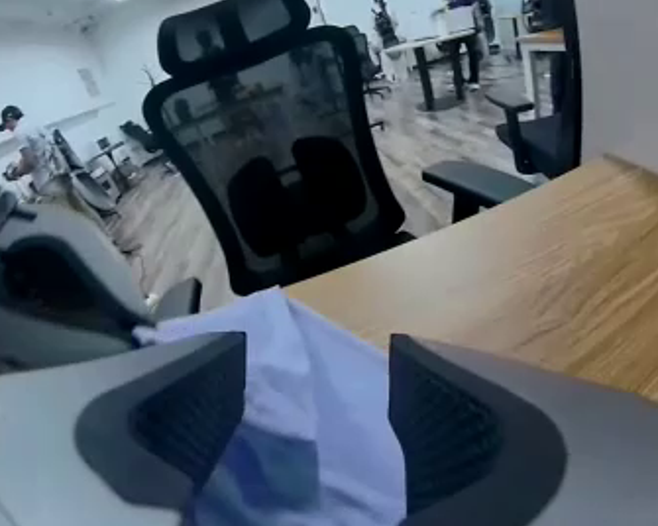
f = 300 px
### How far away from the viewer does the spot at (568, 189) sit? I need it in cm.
26.1 centimeters.

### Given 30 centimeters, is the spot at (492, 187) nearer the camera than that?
Nope.

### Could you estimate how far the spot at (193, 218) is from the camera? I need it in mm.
2377 millimeters.

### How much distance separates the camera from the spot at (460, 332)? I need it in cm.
20.2 centimeters.

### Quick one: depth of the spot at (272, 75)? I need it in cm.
57.5 centimeters.

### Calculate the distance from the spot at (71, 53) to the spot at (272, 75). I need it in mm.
5292 millimeters.

